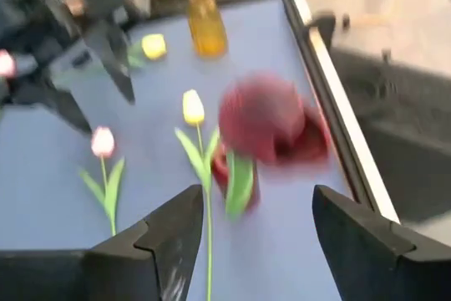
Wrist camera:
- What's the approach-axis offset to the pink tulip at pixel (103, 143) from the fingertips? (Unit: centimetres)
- 31.2 cm
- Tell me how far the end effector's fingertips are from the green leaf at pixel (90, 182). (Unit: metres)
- 0.389 m
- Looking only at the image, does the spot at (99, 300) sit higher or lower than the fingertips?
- lower
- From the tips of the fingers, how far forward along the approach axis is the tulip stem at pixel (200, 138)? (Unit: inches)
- 12.7 in
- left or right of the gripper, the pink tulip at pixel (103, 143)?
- left
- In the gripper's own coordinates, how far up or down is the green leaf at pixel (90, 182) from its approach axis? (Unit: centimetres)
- down: 13.7 cm
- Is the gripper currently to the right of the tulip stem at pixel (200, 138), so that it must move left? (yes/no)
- yes
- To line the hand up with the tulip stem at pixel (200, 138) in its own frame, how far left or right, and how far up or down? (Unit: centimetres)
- left: 6.7 cm, down: 7.9 cm
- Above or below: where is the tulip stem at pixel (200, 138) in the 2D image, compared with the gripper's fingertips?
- above
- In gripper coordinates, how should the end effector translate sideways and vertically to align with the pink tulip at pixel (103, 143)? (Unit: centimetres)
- left: 22.3 cm, down: 8.4 cm
